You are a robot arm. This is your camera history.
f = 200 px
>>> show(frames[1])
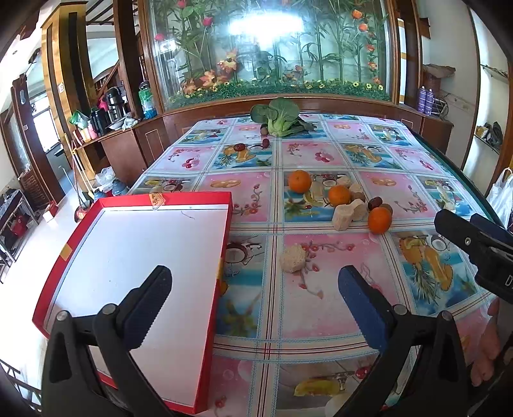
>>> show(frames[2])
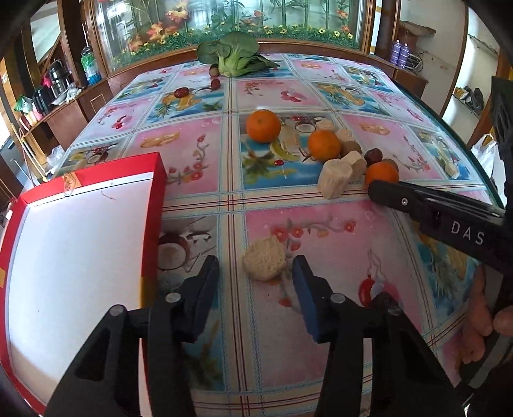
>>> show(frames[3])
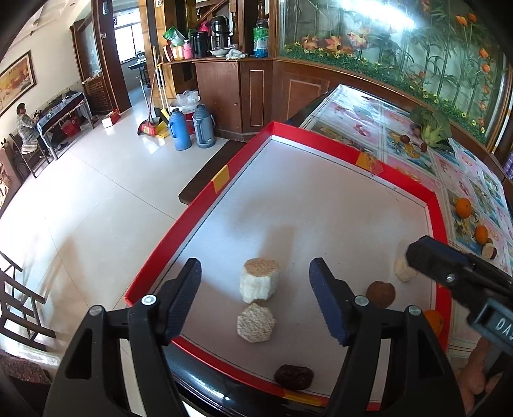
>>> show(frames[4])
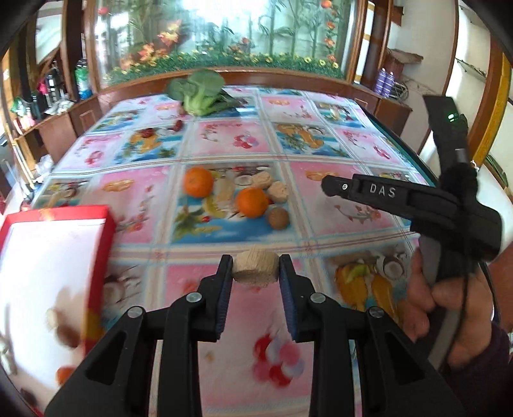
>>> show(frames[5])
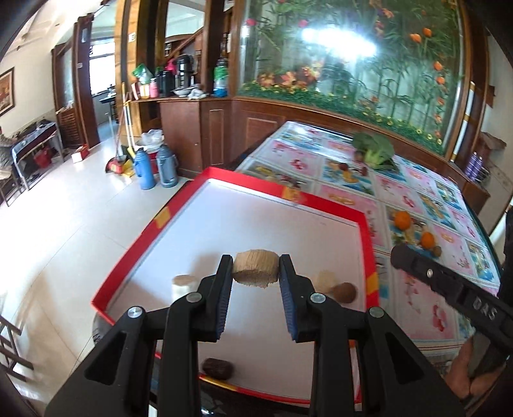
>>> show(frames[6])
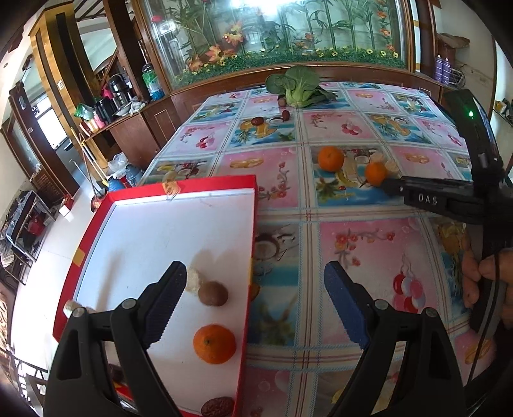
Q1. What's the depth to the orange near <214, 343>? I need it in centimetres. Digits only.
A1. 11.6

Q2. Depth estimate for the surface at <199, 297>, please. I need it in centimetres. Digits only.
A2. 15.8

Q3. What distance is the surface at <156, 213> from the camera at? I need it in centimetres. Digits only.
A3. 25.7

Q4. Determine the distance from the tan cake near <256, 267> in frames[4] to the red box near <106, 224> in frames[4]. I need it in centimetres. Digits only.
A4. 16.2

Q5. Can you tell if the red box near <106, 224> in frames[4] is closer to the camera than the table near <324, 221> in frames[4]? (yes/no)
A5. Yes.

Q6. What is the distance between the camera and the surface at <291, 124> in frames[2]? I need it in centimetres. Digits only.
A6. 22.2

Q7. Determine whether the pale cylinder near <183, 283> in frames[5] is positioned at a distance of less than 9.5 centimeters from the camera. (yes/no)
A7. No.

